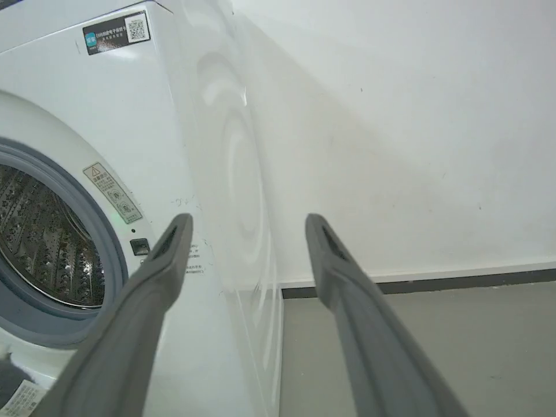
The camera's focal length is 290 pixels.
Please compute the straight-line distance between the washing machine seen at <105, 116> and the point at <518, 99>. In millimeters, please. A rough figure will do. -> 889 millimeters
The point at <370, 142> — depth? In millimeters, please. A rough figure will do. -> 773 millimeters
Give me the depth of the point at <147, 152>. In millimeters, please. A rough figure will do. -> 276 millimeters
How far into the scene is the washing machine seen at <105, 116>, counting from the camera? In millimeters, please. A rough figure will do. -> 266 millimeters
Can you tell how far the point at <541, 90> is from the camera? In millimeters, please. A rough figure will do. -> 715 millimeters
